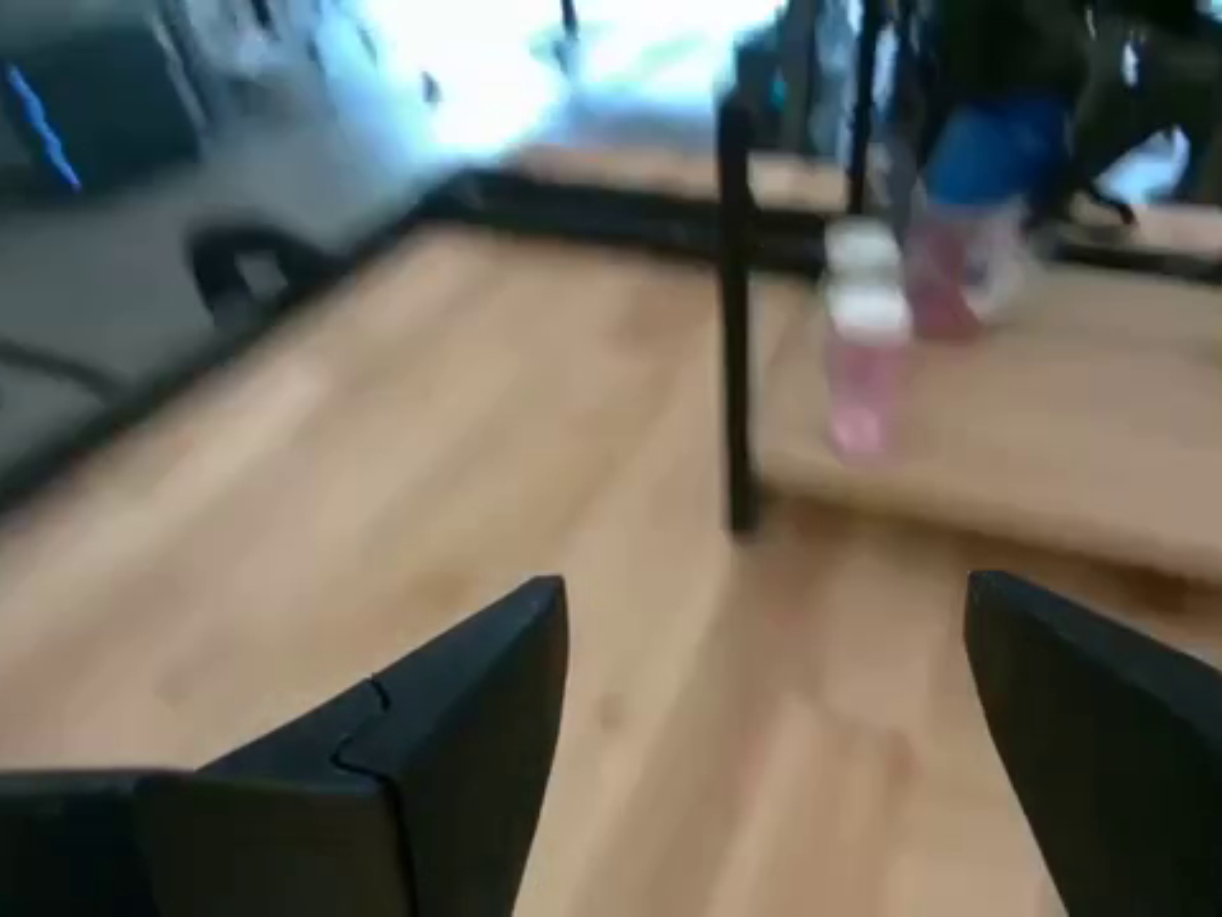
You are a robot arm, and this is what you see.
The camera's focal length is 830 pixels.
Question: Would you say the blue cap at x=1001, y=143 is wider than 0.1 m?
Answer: no

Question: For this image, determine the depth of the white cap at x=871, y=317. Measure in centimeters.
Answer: approx. 28 cm

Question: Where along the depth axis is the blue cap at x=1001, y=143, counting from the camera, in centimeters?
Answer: approx. 32 cm

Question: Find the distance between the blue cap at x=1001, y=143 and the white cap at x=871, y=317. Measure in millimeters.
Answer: approx. 102 mm

